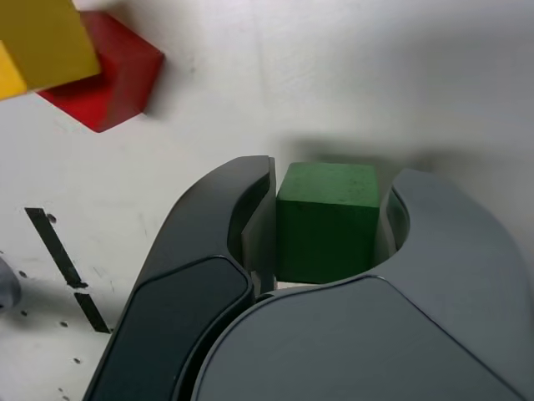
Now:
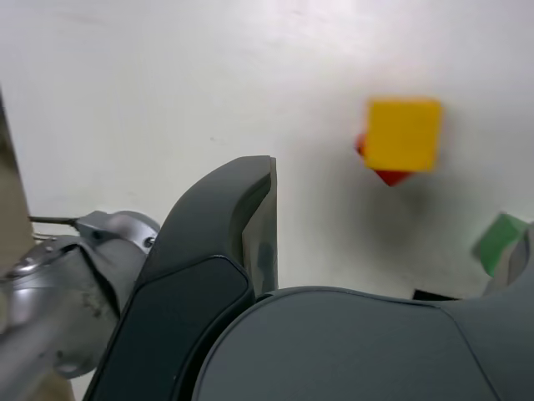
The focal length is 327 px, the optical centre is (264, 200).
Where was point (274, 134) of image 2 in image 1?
[35, 112]
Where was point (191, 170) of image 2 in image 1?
out of view
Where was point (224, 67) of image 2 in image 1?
out of view
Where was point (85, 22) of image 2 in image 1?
out of view
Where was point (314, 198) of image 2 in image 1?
[113, 182]
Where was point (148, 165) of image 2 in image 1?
out of view
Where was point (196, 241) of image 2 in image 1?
on the gripper
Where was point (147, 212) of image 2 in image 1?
out of view
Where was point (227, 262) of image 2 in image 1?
on the gripper
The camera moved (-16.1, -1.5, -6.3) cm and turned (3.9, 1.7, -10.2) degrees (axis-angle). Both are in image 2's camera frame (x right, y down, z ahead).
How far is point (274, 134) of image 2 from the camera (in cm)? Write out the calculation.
Same point in image 1: (35, 112)
Lens distortion: small
Corrected for the turn = (35, 112) rotated by (-3.9, -1.7, 10.2) degrees = (43, 94)
Disparity in x = 43 - 274 = -231 px
Pixels from centre = 43 - 264 = -221 px
Depth = (focal length · move right - pixels from centre · move ahead) / disparity = (327 · (-16.1) - (-221) · (-6.3)) / (-231) = (-5264.7 - 1392.3) / (-231) = -6657 / (-231) = 28.8 cm
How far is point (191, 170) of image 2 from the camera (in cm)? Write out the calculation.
Same point in image 1: out of view, so can't triangulate
Estimated depth ≈ 32.4 cm
